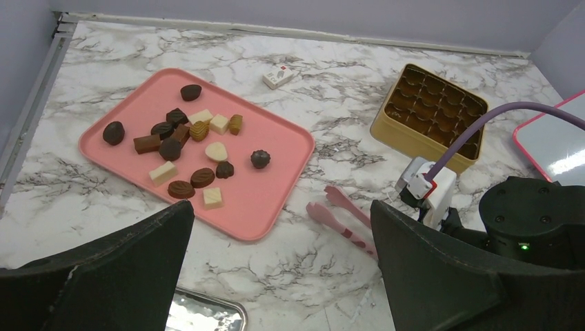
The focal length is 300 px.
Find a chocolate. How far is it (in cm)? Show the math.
Position in the image: (114, 132)
Opposite edges: (113, 121), (113, 145)
Size in pixels = 145 - 121 = 24 px
Real size ≈ 3.5 cm
Distance = focal length · real size / size in pixels = 300 · 3.5 / 24 = 43.8 cm
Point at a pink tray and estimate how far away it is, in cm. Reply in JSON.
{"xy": [256, 189], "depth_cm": 44.7}
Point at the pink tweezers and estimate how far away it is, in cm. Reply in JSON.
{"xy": [317, 210], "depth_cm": 43.9}
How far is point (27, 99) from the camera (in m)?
0.477
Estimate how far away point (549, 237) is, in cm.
20.7
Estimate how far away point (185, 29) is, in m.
0.613
